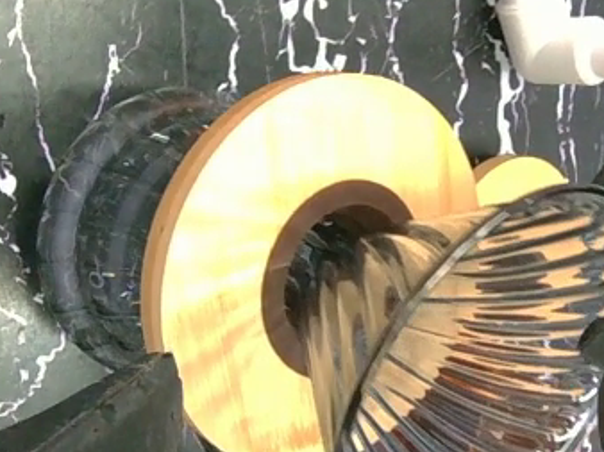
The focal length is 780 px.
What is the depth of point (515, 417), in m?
0.22
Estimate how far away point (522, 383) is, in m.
0.22
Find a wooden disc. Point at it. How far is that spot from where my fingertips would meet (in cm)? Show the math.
Where the fingertips would meet: pixel (386, 369), depth: about 14.9 cm
Wooden disc: pixel (336, 145), depth: about 21.4 cm
Forward = object depth - fingertip depth = 21.4 - 14.9 = 6.5 cm
Right of the fingertips: about -1.5 cm
Down from the fingertips: about -5.4 cm
Distance = sqrt(forward^2 + right^2 + down^2) = sqrt(6.5^2 + (-1.5)^2 + (-5.4)^2) = 8.6 cm
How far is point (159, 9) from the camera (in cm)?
27.9
